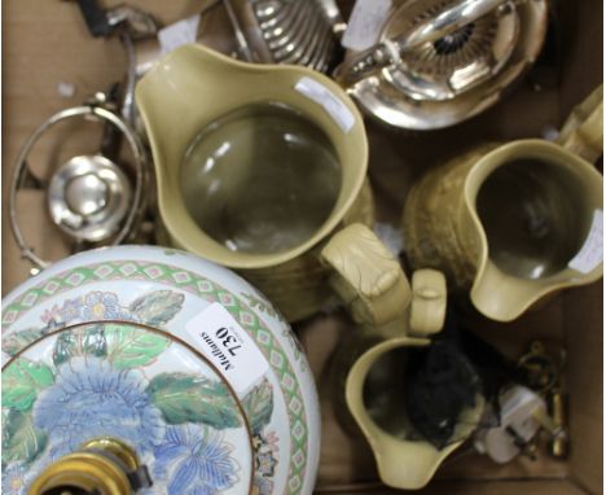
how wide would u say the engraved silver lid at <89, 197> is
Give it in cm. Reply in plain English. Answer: Just about 5.6 cm.
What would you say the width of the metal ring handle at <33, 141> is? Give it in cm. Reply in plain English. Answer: 8.9 cm, roughly.
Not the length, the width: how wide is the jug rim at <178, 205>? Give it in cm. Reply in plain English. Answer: Looks like 11.5 cm.
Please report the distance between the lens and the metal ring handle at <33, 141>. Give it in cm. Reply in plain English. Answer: I'd estimate 65.2 cm.
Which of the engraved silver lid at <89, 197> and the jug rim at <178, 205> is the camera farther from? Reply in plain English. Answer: The engraved silver lid is further away.
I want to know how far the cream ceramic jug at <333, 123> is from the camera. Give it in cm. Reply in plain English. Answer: The camera is 57.5 cm from the cream ceramic jug at <333, 123>.
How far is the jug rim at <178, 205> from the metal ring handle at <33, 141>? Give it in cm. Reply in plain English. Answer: Straight line: 13.7 cm.
